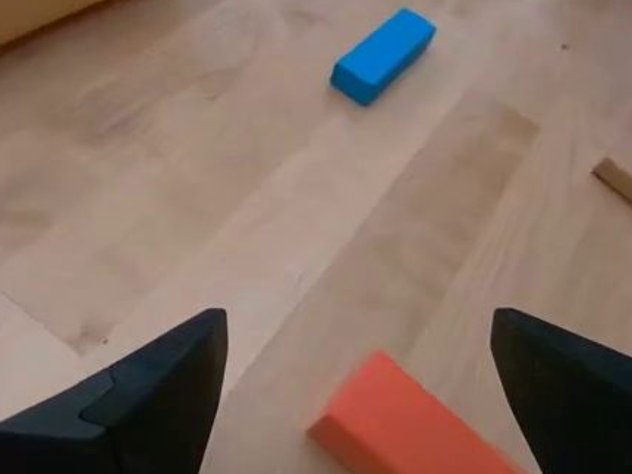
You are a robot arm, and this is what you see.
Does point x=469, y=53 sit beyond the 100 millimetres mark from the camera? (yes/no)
yes

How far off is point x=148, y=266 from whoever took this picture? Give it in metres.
The camera is 0.183 metres from point x=148, y=266.

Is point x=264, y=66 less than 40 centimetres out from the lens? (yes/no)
yes

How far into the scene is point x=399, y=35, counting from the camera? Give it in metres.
0.270 metres or so.

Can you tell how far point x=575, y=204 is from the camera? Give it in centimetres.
Maybe 25.7 centimetres.

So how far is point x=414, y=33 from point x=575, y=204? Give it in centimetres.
Close to 13.1 centimetres.

